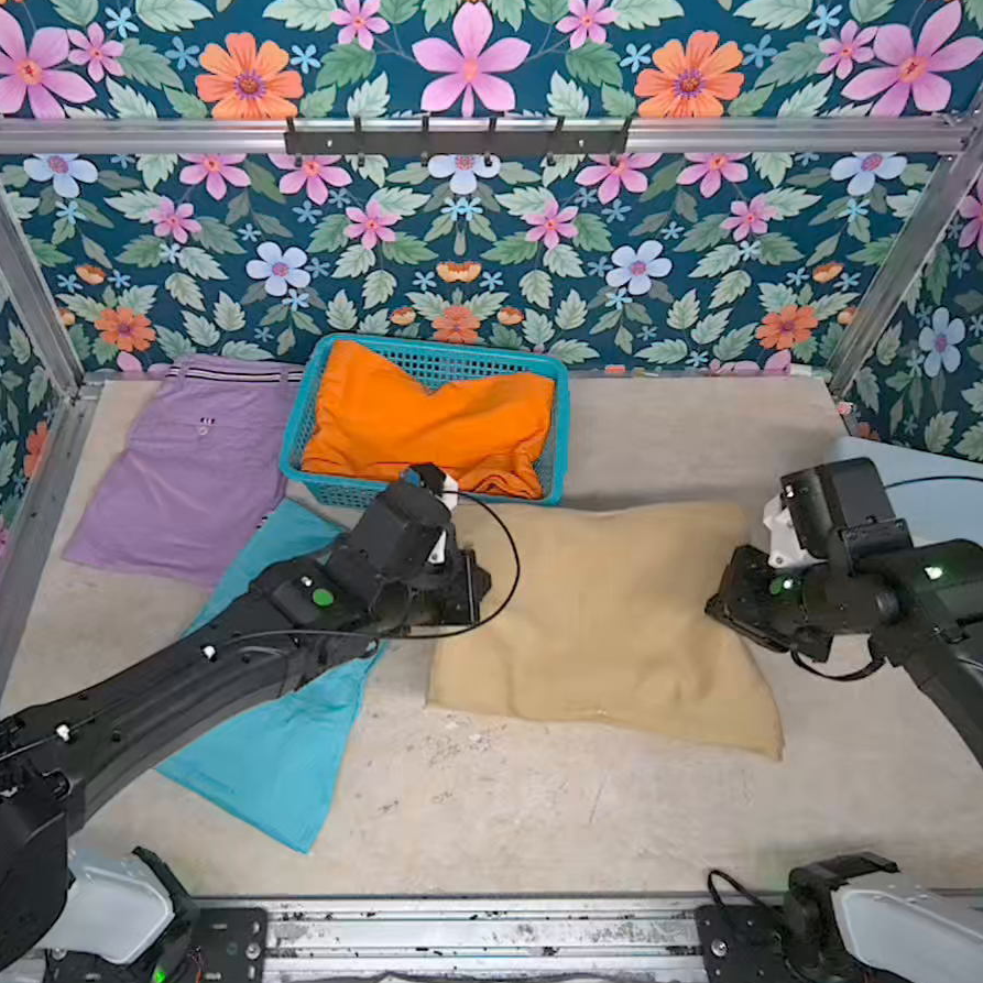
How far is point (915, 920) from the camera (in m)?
0.568
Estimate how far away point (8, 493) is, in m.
1.114
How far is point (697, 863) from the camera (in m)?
0.804
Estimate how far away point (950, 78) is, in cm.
91.6
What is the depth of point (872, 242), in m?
1.090
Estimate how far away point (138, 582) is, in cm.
103.4
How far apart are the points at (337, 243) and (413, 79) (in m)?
0.249
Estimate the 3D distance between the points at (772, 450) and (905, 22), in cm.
53.7
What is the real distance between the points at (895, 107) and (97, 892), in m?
1.123
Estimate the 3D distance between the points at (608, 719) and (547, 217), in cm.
63.7
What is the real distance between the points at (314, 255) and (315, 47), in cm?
28.5
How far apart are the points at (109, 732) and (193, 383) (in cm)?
79.2
